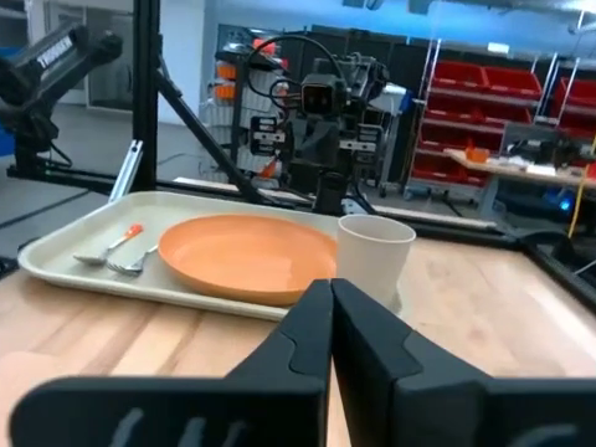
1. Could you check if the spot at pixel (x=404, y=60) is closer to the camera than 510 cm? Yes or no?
yes
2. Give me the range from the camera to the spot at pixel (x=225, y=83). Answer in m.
2.20
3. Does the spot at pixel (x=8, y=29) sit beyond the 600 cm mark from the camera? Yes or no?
no
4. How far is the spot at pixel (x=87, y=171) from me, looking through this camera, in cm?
78
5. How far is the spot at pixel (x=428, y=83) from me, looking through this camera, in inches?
137
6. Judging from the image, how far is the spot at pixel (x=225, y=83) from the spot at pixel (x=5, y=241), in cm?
155
